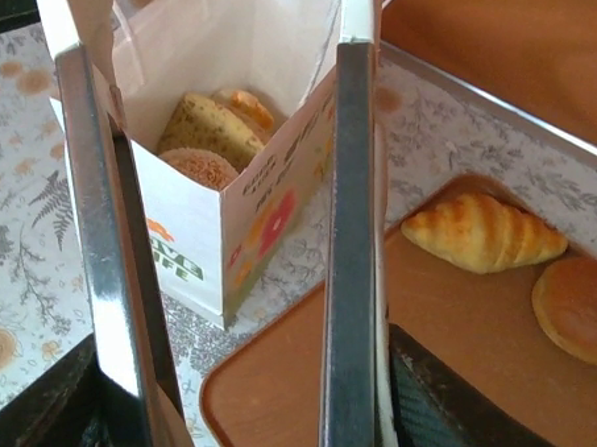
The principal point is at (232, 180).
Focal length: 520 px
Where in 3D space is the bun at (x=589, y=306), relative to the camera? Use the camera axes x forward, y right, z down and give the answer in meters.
(0.430, 0.302, 0.107)
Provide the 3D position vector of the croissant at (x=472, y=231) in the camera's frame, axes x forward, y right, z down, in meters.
(0.470, 0.221, 0.047)
